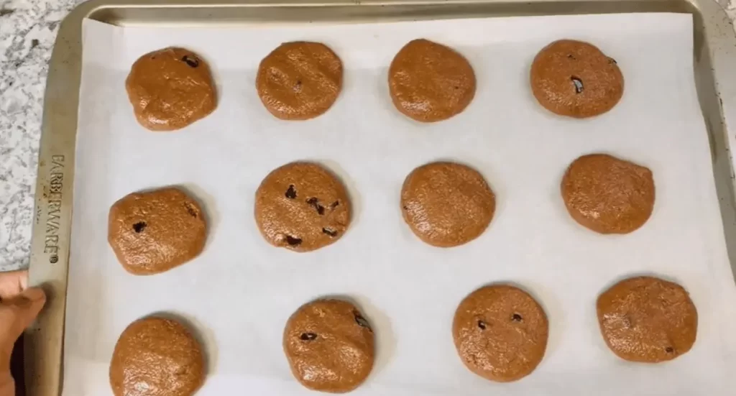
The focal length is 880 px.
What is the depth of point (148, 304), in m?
0.532
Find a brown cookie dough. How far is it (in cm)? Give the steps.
Location: (500, 333)
Opposite edges: (472, 292), (528, 374)
Apparent size = √((528 − 472)² + (374 − 292)²) = 99 px
Real size ≈ 5.9 cm
Depth = focal length × real size / apparent size = 880 × 5.9 / 99 = 52.4 cm
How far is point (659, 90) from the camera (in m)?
0.560
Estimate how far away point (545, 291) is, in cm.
53.3
